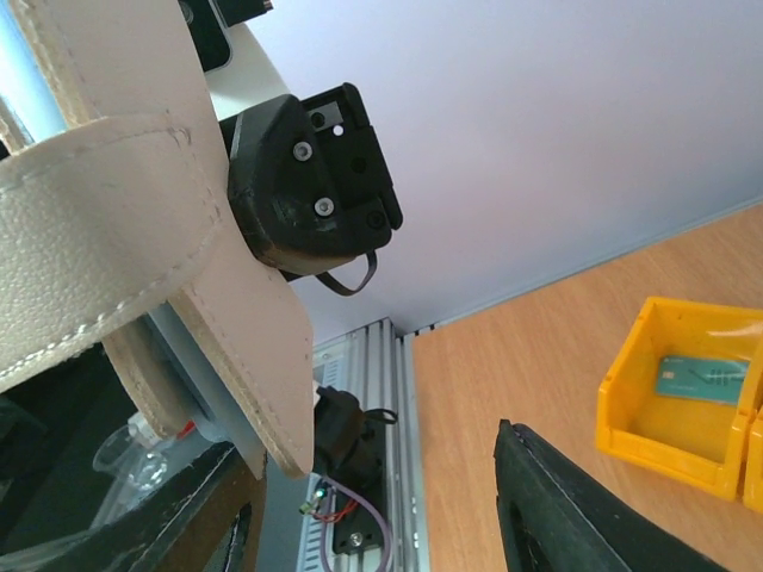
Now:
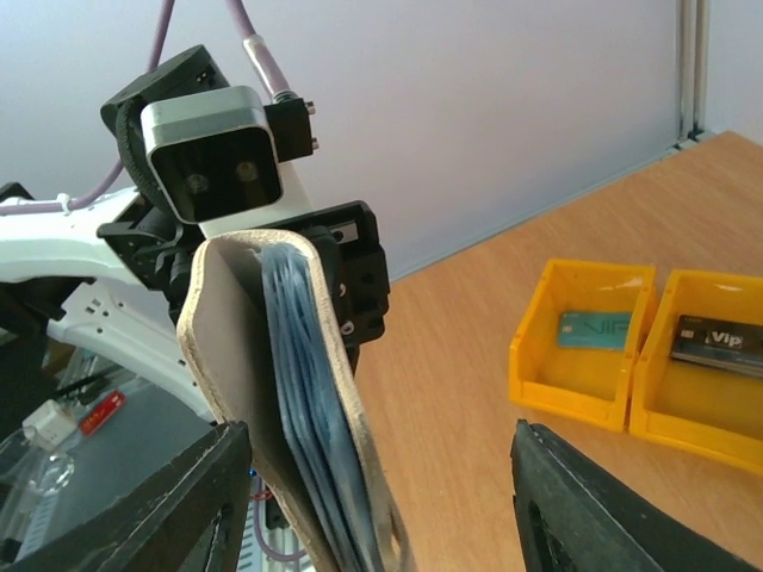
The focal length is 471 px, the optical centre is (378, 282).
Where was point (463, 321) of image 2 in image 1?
[549, 357]
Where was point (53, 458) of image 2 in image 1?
[150, 455]
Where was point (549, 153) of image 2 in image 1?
[653, 182]
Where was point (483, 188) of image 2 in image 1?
[578, 219]
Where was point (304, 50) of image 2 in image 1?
[397, 82]
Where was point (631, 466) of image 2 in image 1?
[747, 545]
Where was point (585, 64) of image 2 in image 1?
[699, 87]
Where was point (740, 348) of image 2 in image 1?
out of view
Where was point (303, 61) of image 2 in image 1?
[395, 92]
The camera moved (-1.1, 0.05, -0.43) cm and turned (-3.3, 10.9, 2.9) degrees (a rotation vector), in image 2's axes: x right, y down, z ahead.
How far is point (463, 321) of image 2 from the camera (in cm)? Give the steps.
Match in image 1: (549, 357)
Lens distortion: small
Without the rotation = (549, 357) rotated by (3.3, -10.9, -2.9) degrees = (455, 320)
Shift in x = 455 − 463 = -8 px, too small to triangulate
Estimated depth ≈ 67.5 cm
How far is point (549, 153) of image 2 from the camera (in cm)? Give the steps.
Match in image 1: (653, 182)
Lens distortion: small
Without the rotation = (653, 182) rotated by (3.3, -10.9, -2.9) degrees = (541, 152)
Shift in x = 541 − 549 = -8 px, too small to triangulate
Estimated depth ≈ 78.2 cm
